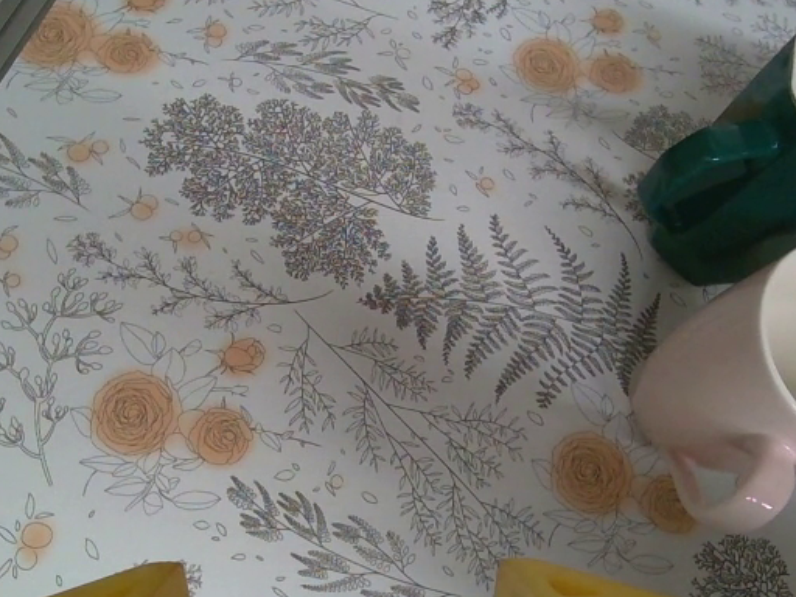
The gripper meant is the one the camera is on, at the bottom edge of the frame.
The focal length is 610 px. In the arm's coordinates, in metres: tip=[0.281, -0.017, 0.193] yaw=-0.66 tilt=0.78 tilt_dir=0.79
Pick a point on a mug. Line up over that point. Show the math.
Mug: at (728, 392)
Where the gripper would land: (293, 573)
Offset right in the picture ≈ 0.151 m
Offset up in the picture ≈ 0.059 m
Picture right, in the arm's axes = (cos(yaw), sin(yaw)) = (cos(-0.66), sin(-0.66)) = (0.790, -0.613)
Picture up, in the arm's axes = (-sin(yaw), cos(yaw)) = (0.613, 0.790)
Move = offset right * picture right + offset up * picture up = 0.151 * (0.790, -0.613) + 0.059 * (0.613, 0.790) = (0.155, -0.046) m
New position = tip + move = (0.281, -0.017) + (0.155, -0.046) = (0.436, -0.063) m
Length of the move = sqrt(0.155^2 + (-0.046)^2) = 0.162 m
Lined up to begin with (within 0.02 m)? 0.162 >= 0.02, so no
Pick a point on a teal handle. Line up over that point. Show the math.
Teal handle: at (715, 154)
Where the gripper would land: (293, 573)
Offset right in the picture ≈ 0.153 m
Offset up in the picture ≈ 0.148 m
Picture right, in the arm's axes = (cos(yaw), sin(yaw)) = (cos(-0.66), sin(-0.66)) = (0.790, -0.613)
Picture up, in the arm's axes = (-sin(yaw), cos(yaw)) = (0.613, 0.790)
Move = offset right * picture right + offset up * picture up = 0.153 * (0.790, -0.613) + 0.148 * (0.613, 0.790) = (0.212, 0.023) m
New position = tip + move = (0.281, -0.017) + (0.212, 0.023) = (0.493, 0.006) m
Length of the move = sqrt(0.212^2 + 0.023^2) = 0.213 m
Lined up to begin with (within 0.02 m)? 0.213 >= 0.02, so no
